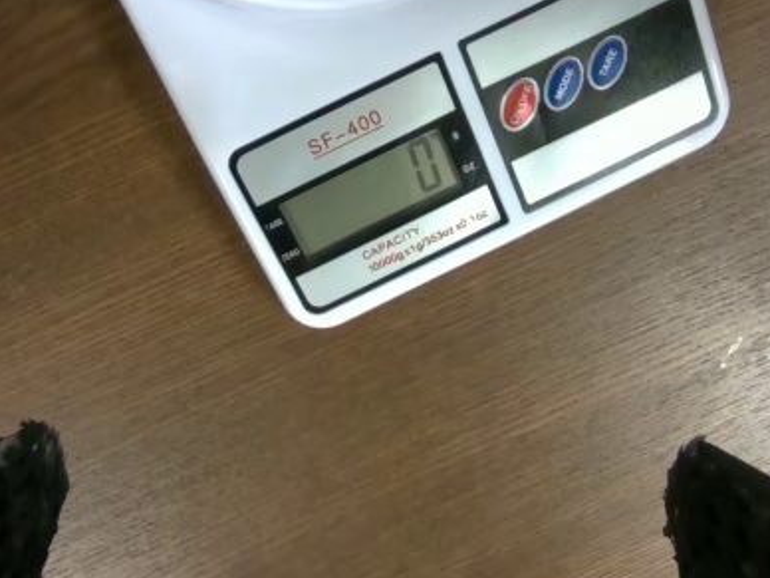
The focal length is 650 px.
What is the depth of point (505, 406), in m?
0.225
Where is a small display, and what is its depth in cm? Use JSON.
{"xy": [405, 175], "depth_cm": 19.0}
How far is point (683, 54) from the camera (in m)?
0.191
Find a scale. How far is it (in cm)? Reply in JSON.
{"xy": [431, 46], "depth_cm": 18.1}
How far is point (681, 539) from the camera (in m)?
0.098
